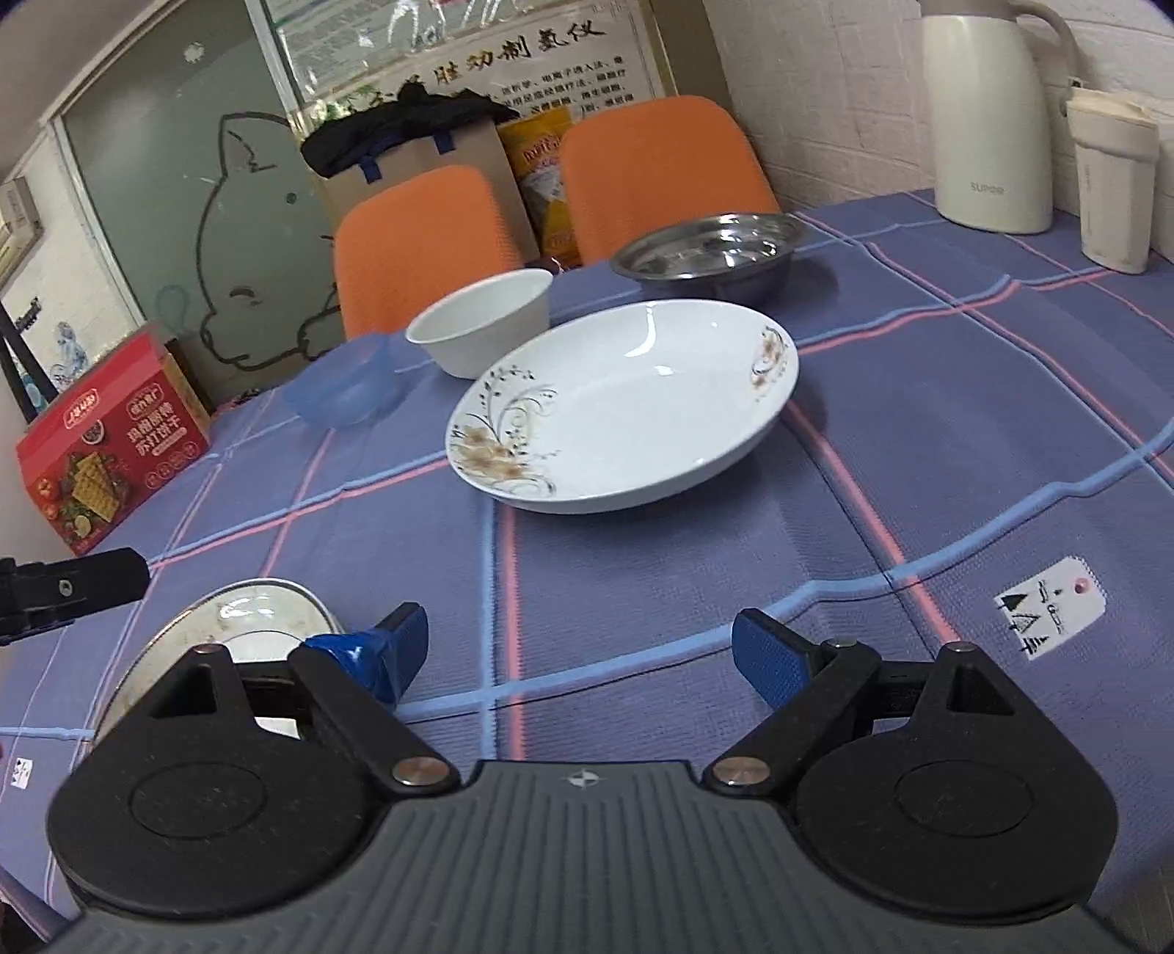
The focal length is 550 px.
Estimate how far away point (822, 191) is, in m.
0.917
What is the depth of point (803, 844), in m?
0.043
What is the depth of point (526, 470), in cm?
27.4
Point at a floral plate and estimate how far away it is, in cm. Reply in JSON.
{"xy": [625, 412], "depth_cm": 29.7}
